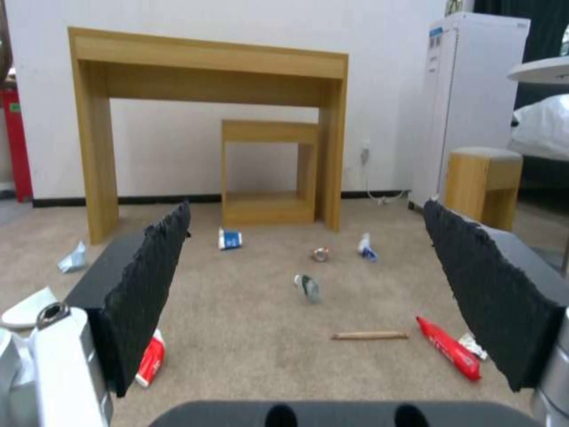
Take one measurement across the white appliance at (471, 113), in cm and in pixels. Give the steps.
True size ≈ 58.0 cm
Endpoints: (422, 107), (511, 118)
Size in the image = √((511 − 422)² + (118 − 107)²) = 90 px
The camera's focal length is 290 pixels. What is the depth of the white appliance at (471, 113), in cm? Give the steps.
Depth = focal length × true size ÷ size in the image = 290 × 58.0 ÷ 90 = 186.9 cm
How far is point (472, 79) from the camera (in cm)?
180.7
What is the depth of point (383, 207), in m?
2.181
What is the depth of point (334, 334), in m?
0.919
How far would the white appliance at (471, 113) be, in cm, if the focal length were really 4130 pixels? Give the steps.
Depth = focal length × true size ÷ size in the image = 4130 × 58.0 ÷ 90 = 2661.6 cm
